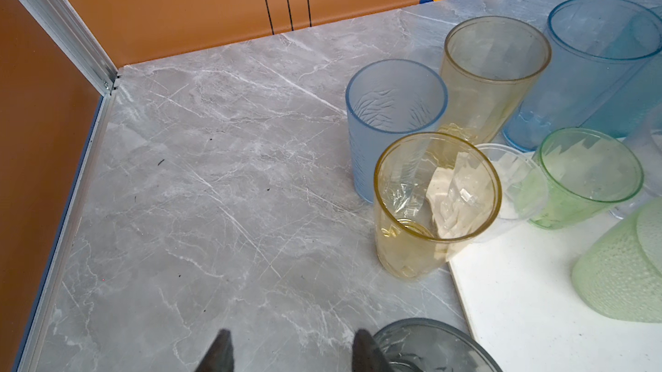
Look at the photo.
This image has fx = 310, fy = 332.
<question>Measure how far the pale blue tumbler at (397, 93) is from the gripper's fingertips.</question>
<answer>27cm.</answer>
